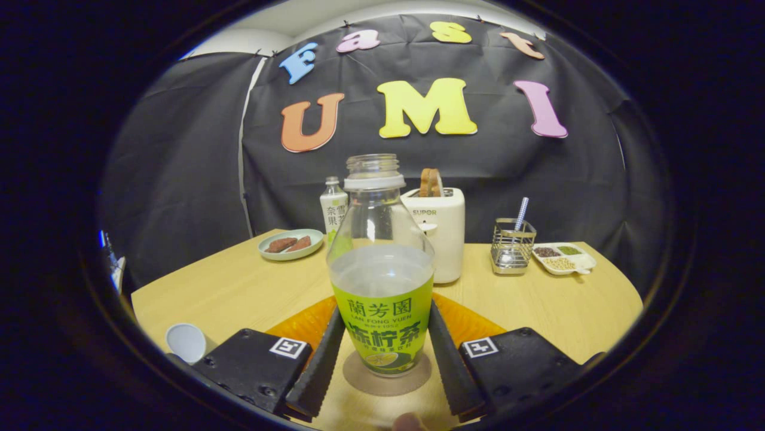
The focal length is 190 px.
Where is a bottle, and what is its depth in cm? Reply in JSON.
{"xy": [381, 253], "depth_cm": 10.2}
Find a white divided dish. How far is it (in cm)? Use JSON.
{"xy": [296, 234], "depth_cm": 61.4}
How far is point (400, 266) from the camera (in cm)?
10.1
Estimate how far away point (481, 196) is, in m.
0.537
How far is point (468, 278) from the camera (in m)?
0.353
